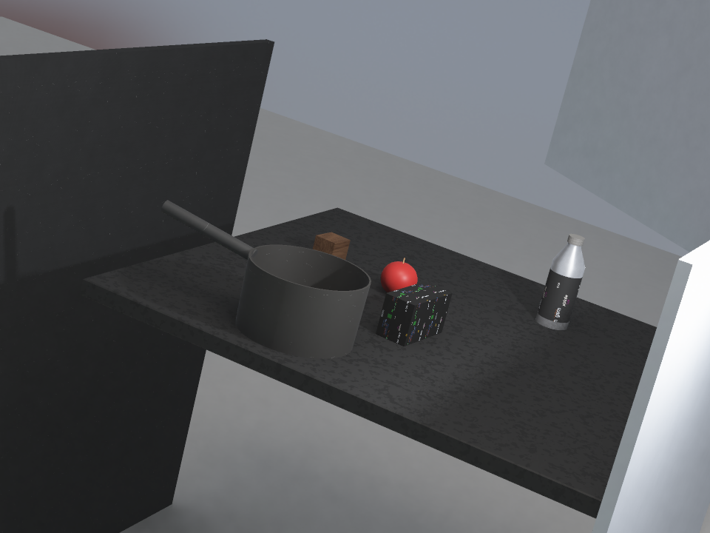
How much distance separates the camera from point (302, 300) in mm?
2291

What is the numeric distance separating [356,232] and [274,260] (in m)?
0.619

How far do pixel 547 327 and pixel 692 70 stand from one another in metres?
4.786

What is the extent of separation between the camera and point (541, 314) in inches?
108.71

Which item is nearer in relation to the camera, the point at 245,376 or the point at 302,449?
the point at 302,449

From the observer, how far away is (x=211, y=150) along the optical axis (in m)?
3.140

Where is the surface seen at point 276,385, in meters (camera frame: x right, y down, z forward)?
(-0.229, 0.349, 4.392)

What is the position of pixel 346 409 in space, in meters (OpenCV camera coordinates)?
(-0.013, 0.213, 2.238)

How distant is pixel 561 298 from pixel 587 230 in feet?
14.490

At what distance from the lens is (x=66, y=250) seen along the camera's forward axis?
2790 mm

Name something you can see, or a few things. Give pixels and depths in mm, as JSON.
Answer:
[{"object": "block", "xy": [332, 244], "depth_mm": 2791}, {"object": "bottle", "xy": [562, 286], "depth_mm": 2731}]

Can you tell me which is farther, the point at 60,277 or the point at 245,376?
the point at 245,376

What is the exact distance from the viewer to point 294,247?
8.087 ft

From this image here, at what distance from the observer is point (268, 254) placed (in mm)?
2443

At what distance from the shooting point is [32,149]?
2593 millimetres

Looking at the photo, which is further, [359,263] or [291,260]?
[359,263]

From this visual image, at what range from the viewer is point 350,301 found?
7.620 feet

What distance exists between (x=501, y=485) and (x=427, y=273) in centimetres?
135.4
